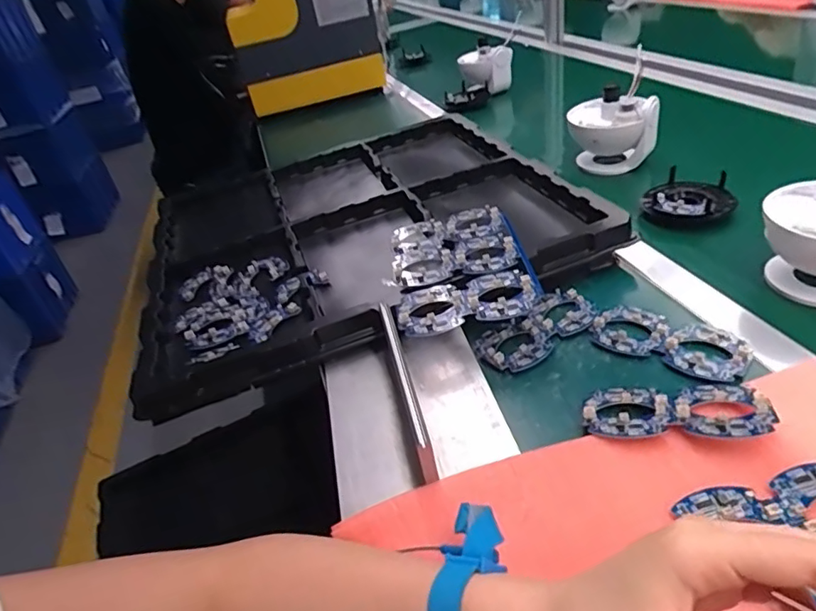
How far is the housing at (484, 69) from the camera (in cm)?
117.4
